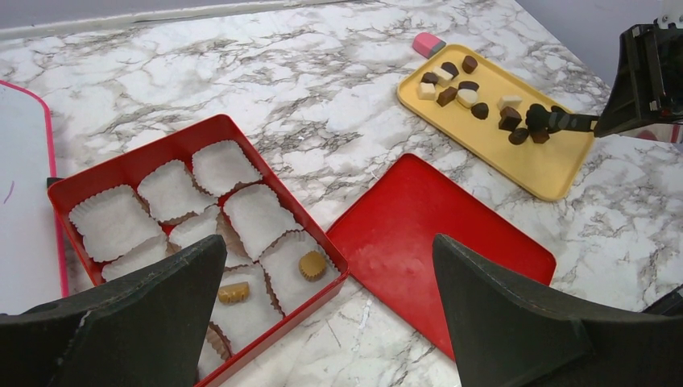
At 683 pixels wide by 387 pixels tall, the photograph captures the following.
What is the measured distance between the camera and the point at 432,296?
406mm

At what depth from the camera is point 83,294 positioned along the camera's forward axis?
0.280ft

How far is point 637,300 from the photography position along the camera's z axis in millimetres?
450

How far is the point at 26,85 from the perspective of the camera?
1.545 ft

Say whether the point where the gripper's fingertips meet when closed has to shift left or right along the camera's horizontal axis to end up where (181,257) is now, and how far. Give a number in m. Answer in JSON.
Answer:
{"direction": "left", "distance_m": 0.045}

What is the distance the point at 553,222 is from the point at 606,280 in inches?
3.81

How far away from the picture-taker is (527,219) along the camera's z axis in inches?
19.30

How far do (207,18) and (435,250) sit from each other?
0.64m

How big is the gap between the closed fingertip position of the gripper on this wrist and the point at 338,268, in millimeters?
239

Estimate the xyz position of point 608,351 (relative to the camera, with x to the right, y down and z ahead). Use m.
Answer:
(0.040, 0.023, 0.052)

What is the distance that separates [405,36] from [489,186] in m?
0.35

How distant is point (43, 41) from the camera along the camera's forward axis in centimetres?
51.7

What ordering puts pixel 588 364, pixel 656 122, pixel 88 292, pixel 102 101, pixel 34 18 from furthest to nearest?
pixel 34 18 → pixel 102 101 → pixel 656 122 → pixel 88 292 → pixel 588 364

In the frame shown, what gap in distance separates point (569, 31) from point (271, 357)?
34.63 inches

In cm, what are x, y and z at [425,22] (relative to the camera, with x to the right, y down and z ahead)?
(16.5, -35.6, 70.8)

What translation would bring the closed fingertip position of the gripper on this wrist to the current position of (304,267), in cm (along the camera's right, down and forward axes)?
(-3.7, 5.7, 23.2)

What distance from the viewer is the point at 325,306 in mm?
383

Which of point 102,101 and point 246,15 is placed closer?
point 102,101

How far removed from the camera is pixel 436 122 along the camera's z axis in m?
0.55

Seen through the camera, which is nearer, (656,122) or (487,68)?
(656,122)

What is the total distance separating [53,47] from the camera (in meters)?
0.51

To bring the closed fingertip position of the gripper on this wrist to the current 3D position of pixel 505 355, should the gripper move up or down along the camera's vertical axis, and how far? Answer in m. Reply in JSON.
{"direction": "down", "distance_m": 0.019}

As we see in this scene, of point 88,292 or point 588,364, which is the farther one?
point 88,292

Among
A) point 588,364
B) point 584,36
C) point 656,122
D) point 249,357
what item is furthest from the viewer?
point 584,36

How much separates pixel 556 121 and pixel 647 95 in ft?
0.46

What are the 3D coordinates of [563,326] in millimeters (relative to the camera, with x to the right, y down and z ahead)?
(39, 23, 62)

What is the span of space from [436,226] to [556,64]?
1.677 ft
